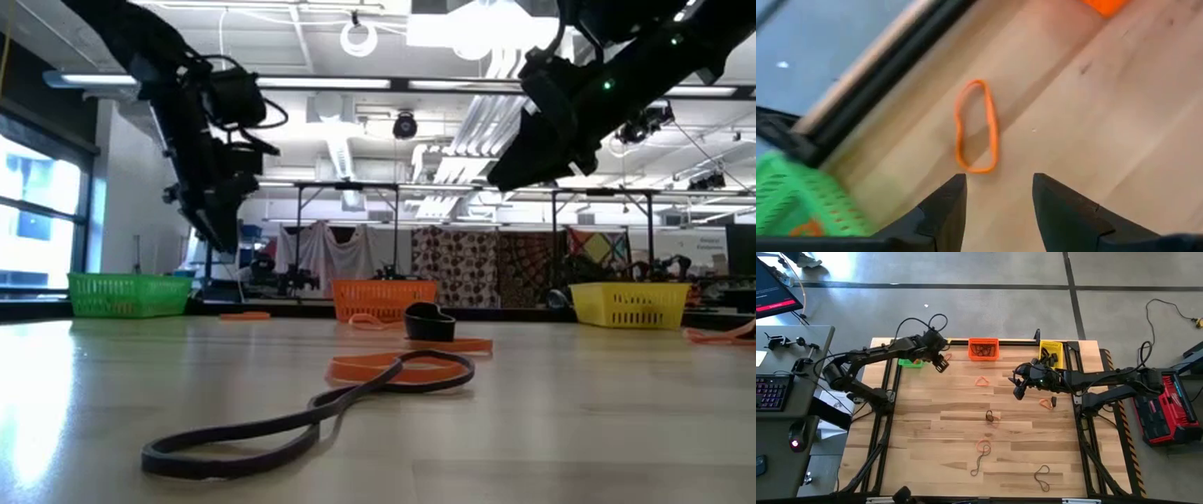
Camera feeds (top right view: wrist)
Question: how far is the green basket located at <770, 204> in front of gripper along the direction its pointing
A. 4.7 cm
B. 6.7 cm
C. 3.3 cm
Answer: B

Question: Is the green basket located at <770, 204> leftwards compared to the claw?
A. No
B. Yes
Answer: B

